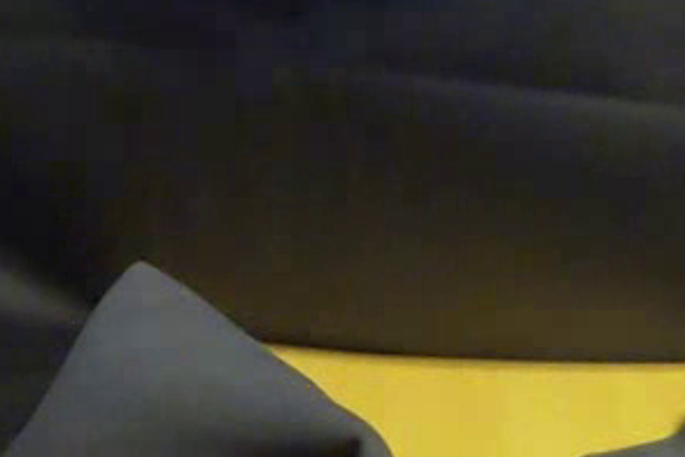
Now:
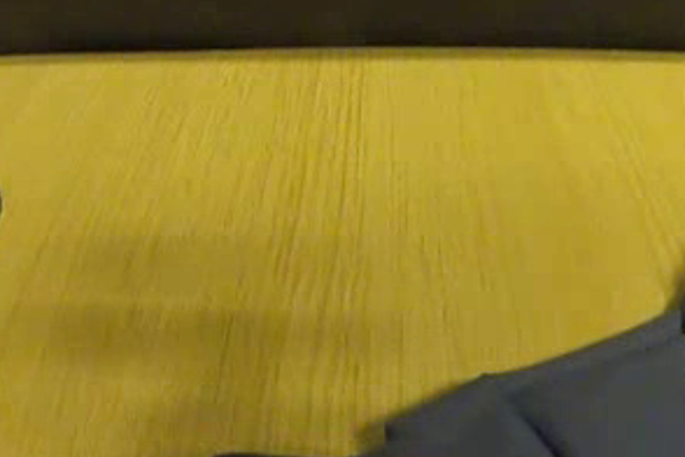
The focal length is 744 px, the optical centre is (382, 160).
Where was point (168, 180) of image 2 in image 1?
[403, 436]
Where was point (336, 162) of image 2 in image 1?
[498, 430]
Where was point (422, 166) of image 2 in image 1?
[546, 434]
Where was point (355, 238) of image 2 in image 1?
out of view
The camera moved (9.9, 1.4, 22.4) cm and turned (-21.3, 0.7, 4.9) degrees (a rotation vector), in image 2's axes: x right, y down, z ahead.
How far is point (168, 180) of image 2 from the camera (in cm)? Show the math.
In image 1: (403, 436)
Lens distortion: too large to triangulate
Depth ≈ 27.6 cm
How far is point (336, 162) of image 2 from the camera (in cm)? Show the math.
In image 1: (498, 430)
Lens distortion: too large to triangulate
Depth ≈ 28.5 cm
